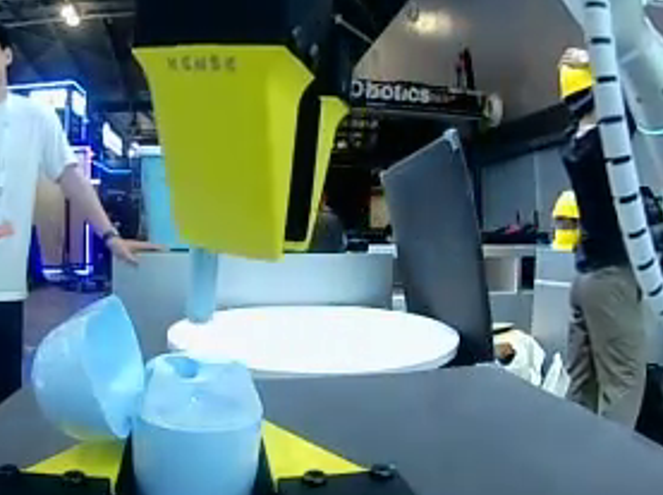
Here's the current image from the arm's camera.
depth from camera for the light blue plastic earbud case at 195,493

0.09 m.

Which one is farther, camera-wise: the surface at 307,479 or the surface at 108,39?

The surface at 108,39.

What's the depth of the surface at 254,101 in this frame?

0.07 m.

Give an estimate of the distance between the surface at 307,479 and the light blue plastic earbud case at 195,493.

0.02 m.

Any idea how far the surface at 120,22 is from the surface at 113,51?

0.37 m.

